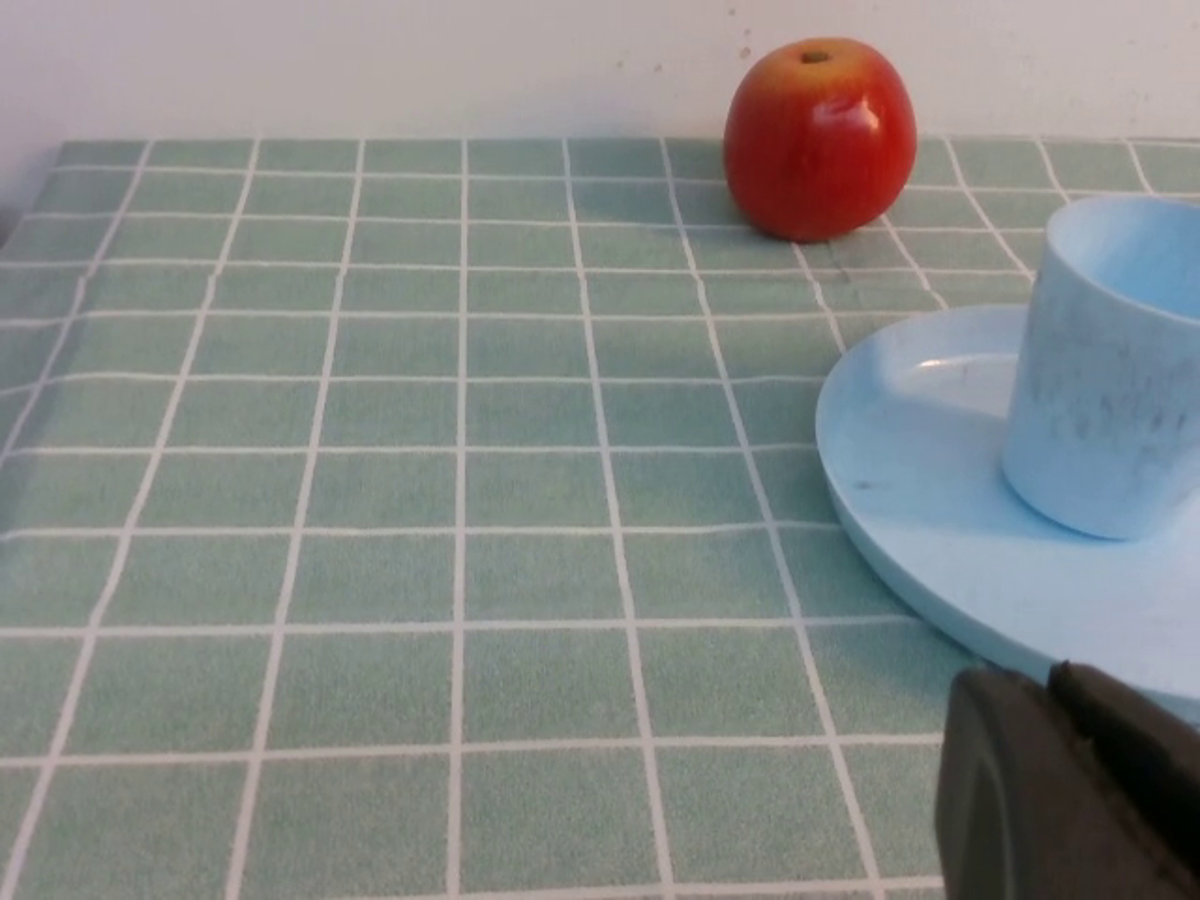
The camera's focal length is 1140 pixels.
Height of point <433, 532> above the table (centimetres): 0.0
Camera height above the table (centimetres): 24.0
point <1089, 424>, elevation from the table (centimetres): 4.6
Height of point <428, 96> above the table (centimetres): 2.1
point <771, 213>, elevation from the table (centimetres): 1.6
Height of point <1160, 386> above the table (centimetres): 6.7
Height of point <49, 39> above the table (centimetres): 4.9
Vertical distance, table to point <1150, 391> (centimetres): 6.4
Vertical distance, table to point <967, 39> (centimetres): 5.0
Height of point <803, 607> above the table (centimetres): 0.0
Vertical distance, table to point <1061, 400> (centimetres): 4.9
